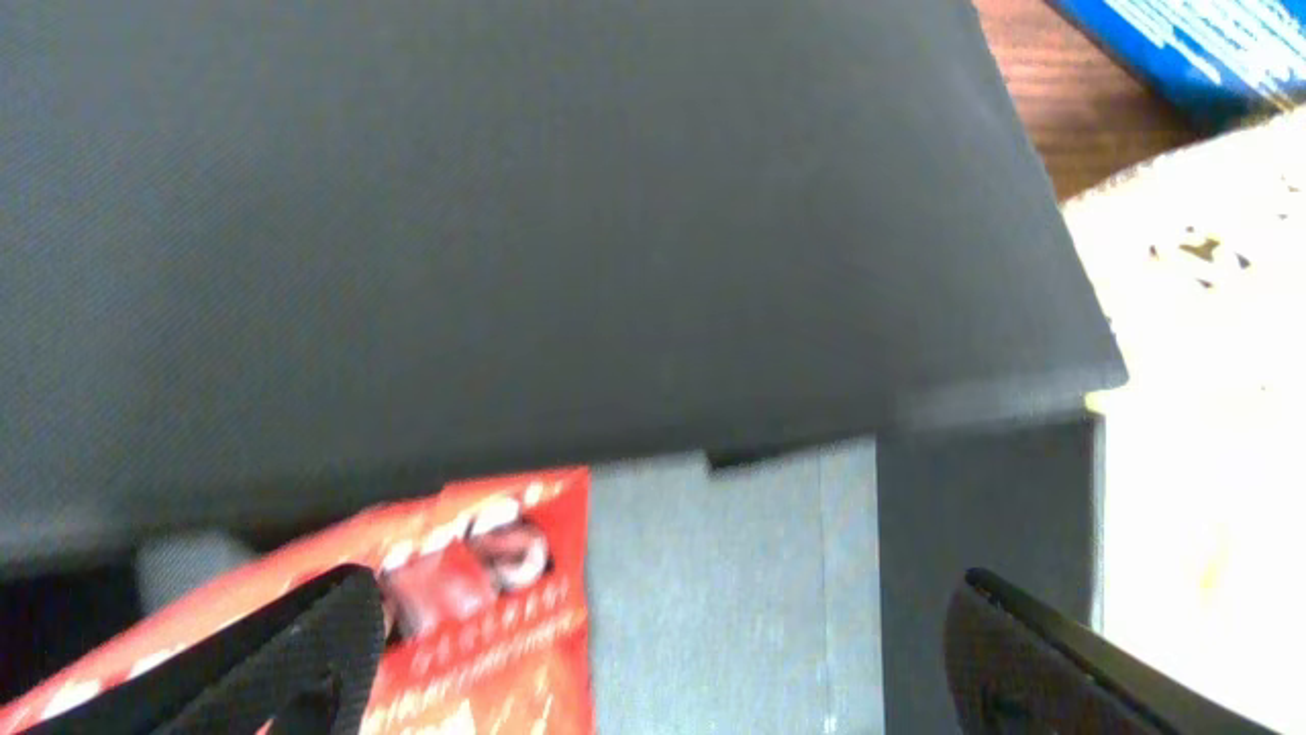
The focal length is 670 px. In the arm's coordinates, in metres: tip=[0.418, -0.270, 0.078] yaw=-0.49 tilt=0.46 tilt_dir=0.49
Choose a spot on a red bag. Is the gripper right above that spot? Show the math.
Red bag: pixel (474, 552)
Spot straight below the gripper: (582, 493)
Error right in the picture ≈ -0.025 m
Error up in the picture ≈ -0.009 m
Picture right, in the arm's axes = (cos(yaw), sin(yaw)) = (cos(-0.49), sin(-0.49)) = (0.882, -0.471)
Picture up, in the arm's axes = (-sin(yaw), cos(yaw)) = (0.471, 0.882)
Move = error right · picture right + error up · picture up = -0.025 · (0.882, -0.471) + (-0.009) · (0.471, 0.882) = (-0.026, 0.004) m
Goal = tip + move = (0.418, -0.270) + (-0.026, 0.004) = (0.392, -0.266) m
Length of the move = √((-0.026)² + 0.004²) = 0.026 m
Lined up (within 0.02 m)? 0.026 ≥ 0.02, so no
